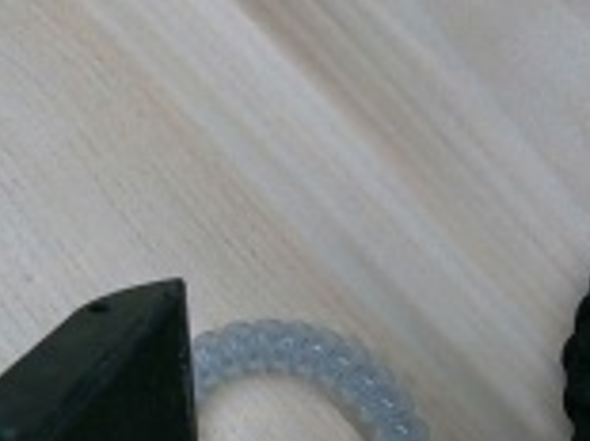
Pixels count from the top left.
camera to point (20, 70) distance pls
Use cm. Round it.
17 cm

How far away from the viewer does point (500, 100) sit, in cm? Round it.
15 cm

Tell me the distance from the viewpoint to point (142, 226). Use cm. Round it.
15 cm

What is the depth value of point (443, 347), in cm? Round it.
14 cm

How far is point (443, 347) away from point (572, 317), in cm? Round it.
2 cm

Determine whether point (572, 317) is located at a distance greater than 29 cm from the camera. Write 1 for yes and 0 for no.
0

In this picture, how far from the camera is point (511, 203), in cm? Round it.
14 cm

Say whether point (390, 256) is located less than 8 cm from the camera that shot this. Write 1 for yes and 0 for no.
0

